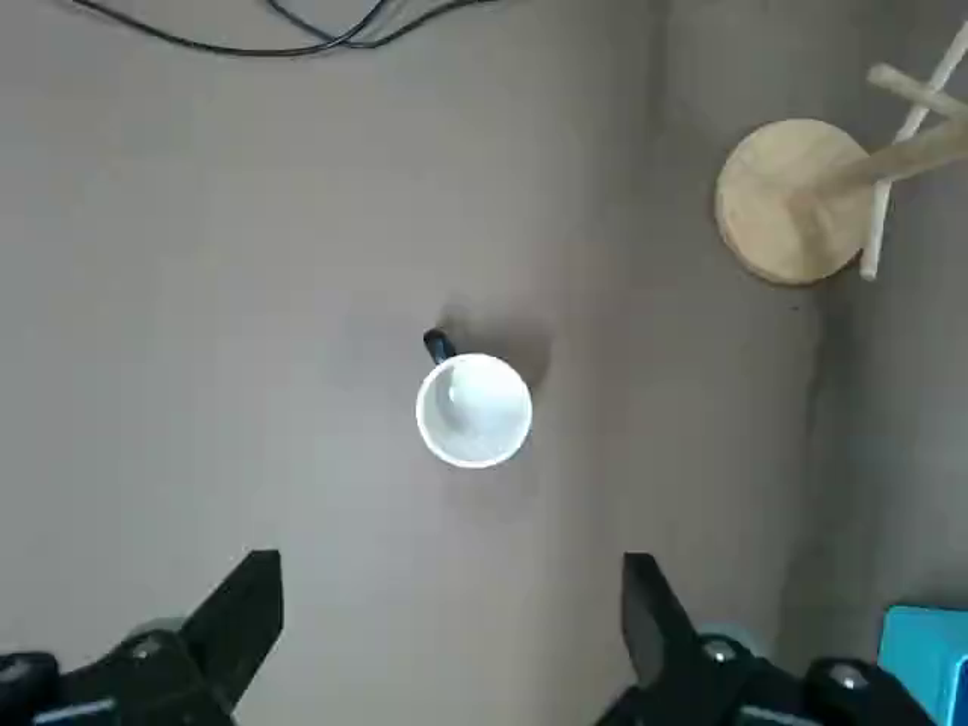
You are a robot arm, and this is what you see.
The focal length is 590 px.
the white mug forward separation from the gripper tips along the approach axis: 0.404 m
